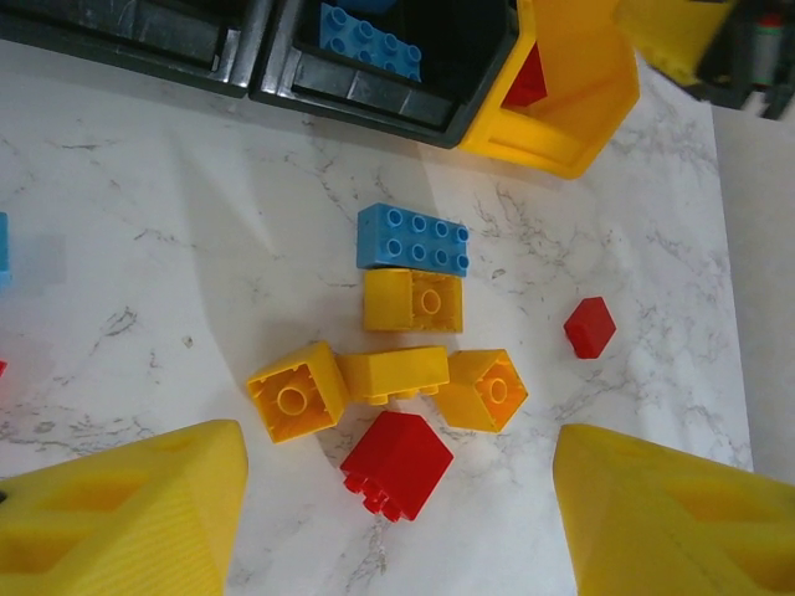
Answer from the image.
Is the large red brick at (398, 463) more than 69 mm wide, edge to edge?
No
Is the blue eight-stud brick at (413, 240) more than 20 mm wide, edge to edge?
Yes
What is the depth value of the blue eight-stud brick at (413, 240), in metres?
0.261 m, roughly.
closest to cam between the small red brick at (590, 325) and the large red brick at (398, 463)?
The large red brick is in front.
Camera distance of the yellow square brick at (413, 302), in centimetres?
25.9 cm, roughly.
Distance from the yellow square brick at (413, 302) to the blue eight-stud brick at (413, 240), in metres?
About 0.033 m.
